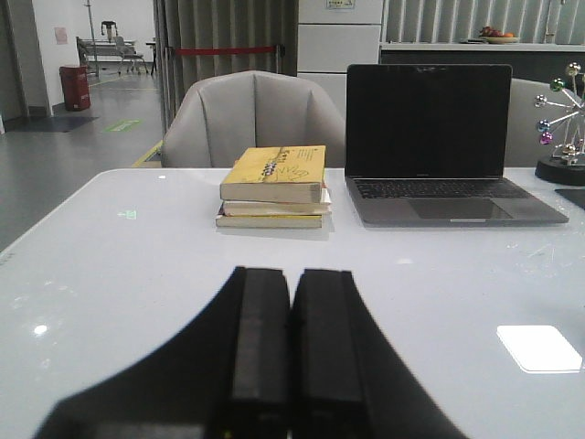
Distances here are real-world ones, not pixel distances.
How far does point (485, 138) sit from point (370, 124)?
21.5cm

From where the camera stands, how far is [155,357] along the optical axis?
0.241 feet

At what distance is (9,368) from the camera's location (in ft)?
1.247

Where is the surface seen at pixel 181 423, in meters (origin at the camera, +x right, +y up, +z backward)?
(-0.014, -0.029, -0.058)

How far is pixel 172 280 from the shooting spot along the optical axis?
0.512 m

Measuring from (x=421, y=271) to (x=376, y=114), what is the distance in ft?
1.214

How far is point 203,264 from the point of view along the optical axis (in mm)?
546

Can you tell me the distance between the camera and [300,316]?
3.62 inches

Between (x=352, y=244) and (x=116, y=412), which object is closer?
(x=116, y=412)

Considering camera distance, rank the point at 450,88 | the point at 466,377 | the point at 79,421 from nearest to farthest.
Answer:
1. the point at 79,421
2. the point at 466,377
3. the point at 450,88

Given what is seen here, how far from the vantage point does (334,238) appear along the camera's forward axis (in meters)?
0.618

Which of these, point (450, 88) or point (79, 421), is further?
point (450, 88)

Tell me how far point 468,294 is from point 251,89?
850 mm

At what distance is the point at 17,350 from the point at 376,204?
501 millimetres

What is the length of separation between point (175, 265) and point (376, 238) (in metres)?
0.269

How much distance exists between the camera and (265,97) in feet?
3.875

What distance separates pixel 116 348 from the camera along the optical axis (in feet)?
1.322

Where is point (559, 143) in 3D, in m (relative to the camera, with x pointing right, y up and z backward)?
(0.552, 0.116, -0.936)

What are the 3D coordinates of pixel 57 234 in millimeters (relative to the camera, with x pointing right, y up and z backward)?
(-329, -49, -629)

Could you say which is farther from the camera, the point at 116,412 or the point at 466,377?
the point at 466,377

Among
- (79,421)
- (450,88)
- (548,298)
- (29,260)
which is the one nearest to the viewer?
(79,421)

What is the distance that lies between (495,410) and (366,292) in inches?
6.96

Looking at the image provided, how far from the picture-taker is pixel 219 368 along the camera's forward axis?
0.237 feet
